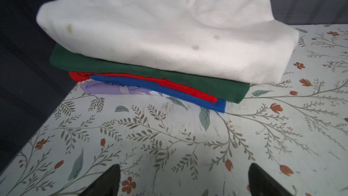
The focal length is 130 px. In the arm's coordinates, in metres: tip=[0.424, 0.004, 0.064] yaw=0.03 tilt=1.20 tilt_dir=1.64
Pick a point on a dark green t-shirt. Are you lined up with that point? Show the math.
Dark green t-shirt: at (139, 70)
Going straight down, the gripper lands at: (186, 186)
Offset right in the image ≈ -0.053 m
Offset up in the image ≈ 0.107 m
Image right, in the arm's axes = (cos(yaw), sin(yaw)) = (cos(0.03), sin(0.03)) = (1.000, 0.030)
Image up, in the arm's axes = (-sin(yaw), cos(yaw)) = (-0.030, 1.000)
Move = offset right · image right + offset up · image up = -0.053 · (1.000, 0.030) + 0.107 · (-0.030, 1.000) = (-0.056, 0.105) m
Goal = tip + move = (0.424, 0.004) + (-0.056, 0.105) = (0.368, 0.109) m
Length of the move = √((-0.056)² + 0.105²) = 0.119 m
Lined up (within 0.02 m)? 0.119 ≥ 0.02, so no
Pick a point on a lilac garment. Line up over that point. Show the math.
Lilac garment: at (103, 87)
Going straight down, the gripper lands at: (186, 186)
Offset right in the image ≈ -0.126 m
Offset up in the image ≈ 0.122 m
Image right, in the arm's axes = (cos(yaw), sin(yaw)) = (cos(0.03), sin(0.03)) = (1.000, 0.030)
Image up, in the arm's axes = (-sin(yaw), cos(yaw)) = (-0.030, 1.000)
Move = offset right · image right + offset up · image up = -0.126 · (1.000, 0.030) + 0.122 · (-0.030, 1.000) = (-0.130, 0.118) m
Goal = tip + move = (0.424, 0.004) + (-0.130, 0.118) = (0.294, 0.122) m
Length of the move = √((-0.130)² + 0.118²) = 0.176 m
Lined up before the move (within 0.02 m)? 0.176 ≥ 0.02, so no
